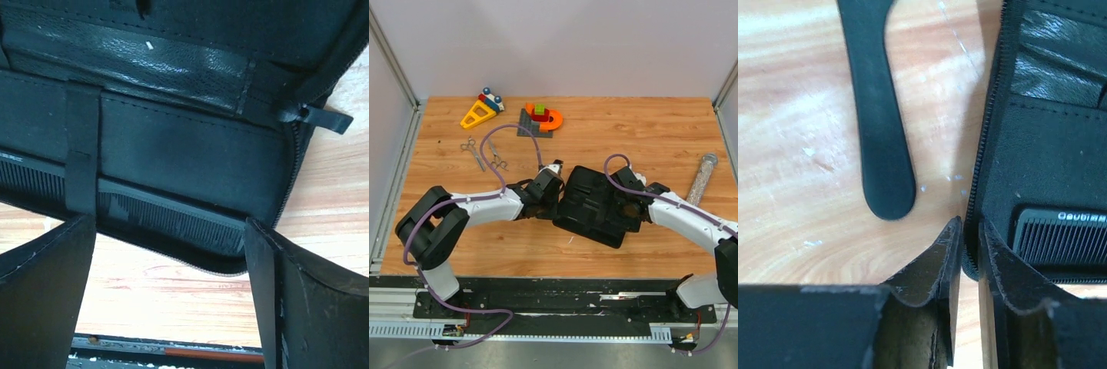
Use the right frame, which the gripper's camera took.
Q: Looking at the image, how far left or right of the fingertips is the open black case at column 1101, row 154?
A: 6.0 centimetres to the right
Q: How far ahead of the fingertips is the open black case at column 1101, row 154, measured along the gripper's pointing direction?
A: about 2.7 centimetres
